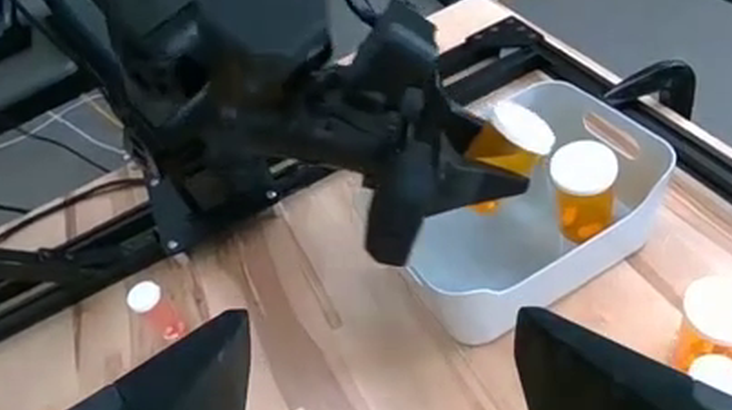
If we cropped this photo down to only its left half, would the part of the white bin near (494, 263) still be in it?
no
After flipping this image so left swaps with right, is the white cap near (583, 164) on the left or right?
left
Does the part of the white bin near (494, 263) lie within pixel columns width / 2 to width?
yes
